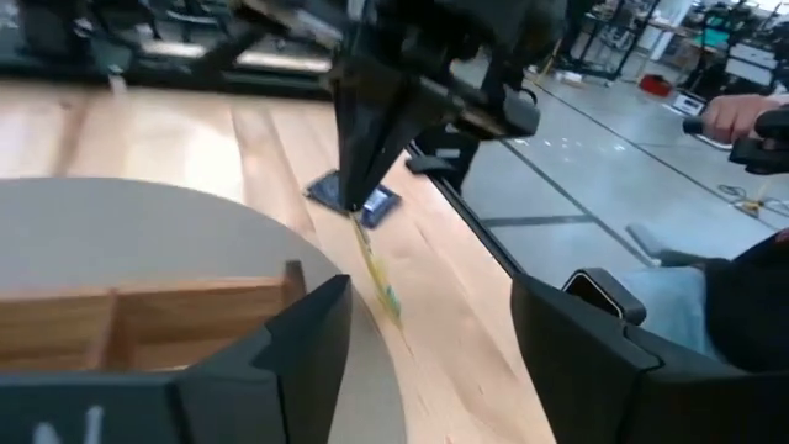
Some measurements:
The sideways correction needed to align the end effector with the wooden tray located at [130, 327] is 137 mm left.
Counting only the direction the gripper points, the wooden tray is ahead of the jaw tips by 63 mm.
To point right at the wooden tray, the image-frame shift for the gripper is down.
